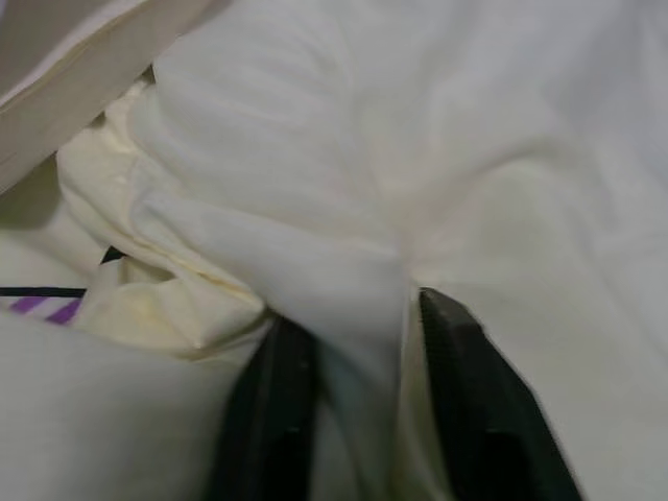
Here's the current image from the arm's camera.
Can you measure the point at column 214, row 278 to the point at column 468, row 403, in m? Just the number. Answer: 0.057
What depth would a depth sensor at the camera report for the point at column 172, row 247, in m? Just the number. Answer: 0.098
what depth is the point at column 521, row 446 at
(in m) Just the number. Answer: 0.065
